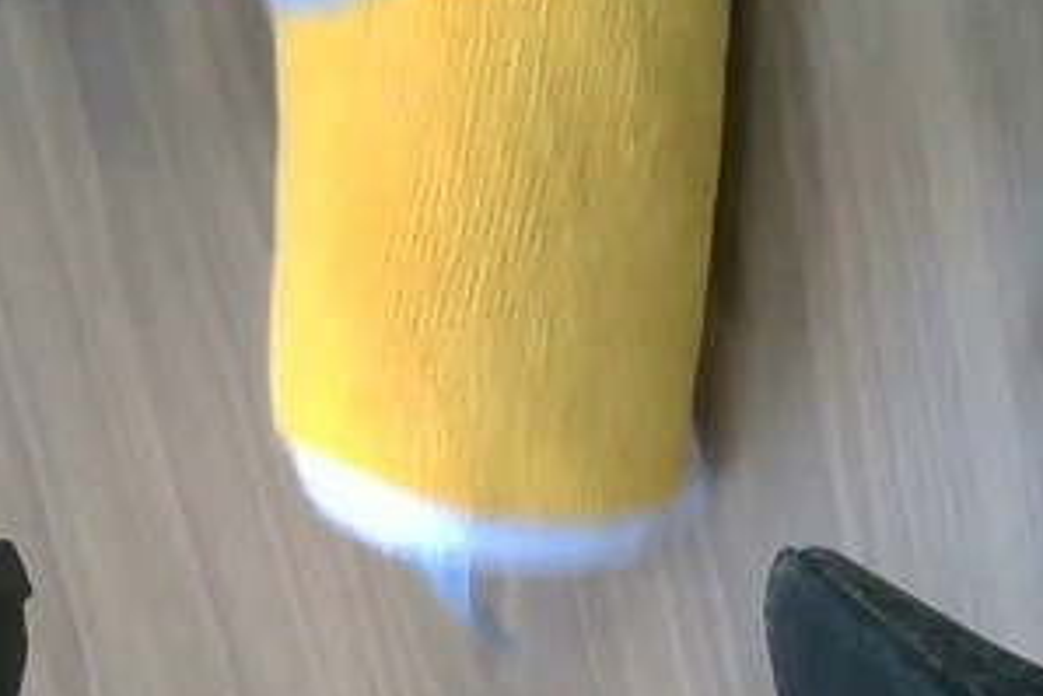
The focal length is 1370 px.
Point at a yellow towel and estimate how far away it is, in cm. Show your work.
Position in the image: (495, 15)
Edge pixels: (277, 57), (721, 85)
Size in pixels = √((721 - 277)² + (85 - 57)²) = 445 px
Physical size ≈ 6.3 cm
Distance = focal length × physical size / size in pixels = 1370 × 6.3 / 445 = 19.4 cm
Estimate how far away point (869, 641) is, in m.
0.118
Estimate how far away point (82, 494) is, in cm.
34.2
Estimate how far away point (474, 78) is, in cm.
17.9
